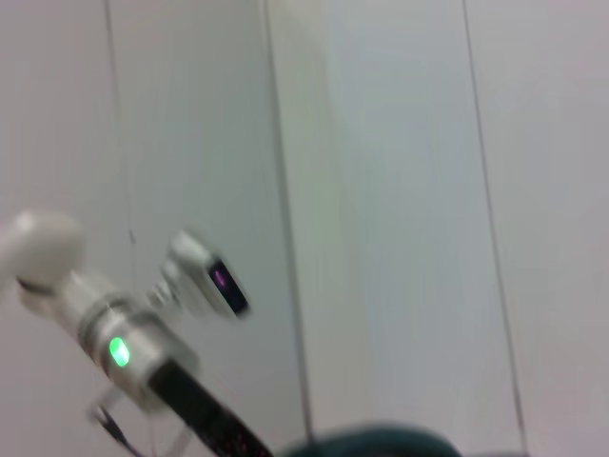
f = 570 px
depth at the spot at column 356, row 192 = 0.89 m
the spot at column 158, row 228 depth estimate = 1.32 m
depth at the spot at column 250, row 154 = 1.34 m
viewer distance to the spot at column 349, row 118 = 0.88 m
depth reading for the spot at column 145, row 227 = 1.32 m
the spot at column 9, row 91 distance from viewpoint = 1.27 m
